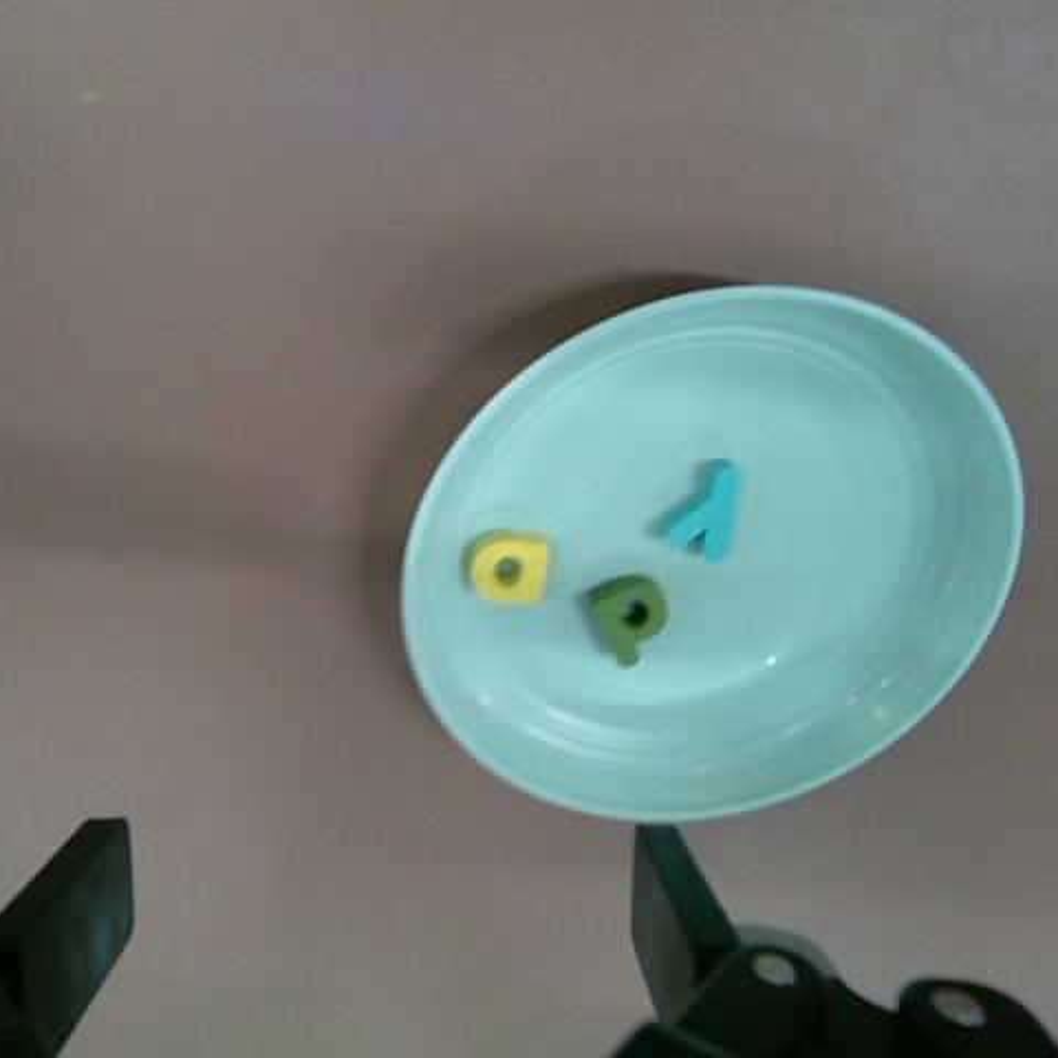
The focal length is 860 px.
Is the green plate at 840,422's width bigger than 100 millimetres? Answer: Yes
